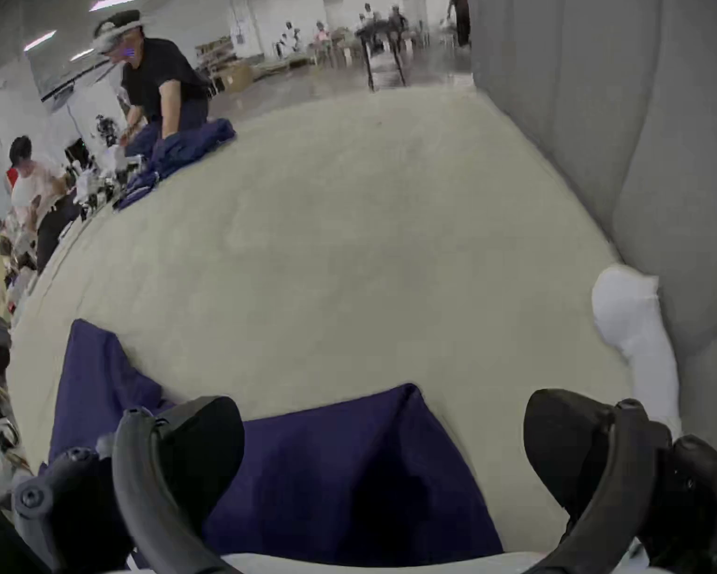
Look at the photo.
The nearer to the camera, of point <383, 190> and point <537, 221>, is point <537, 221>.
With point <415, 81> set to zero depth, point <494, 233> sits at -2095 mm.
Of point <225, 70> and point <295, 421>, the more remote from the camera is point <225, 70>.
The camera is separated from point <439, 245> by 242 mm.
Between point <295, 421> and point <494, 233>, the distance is 241 mm.
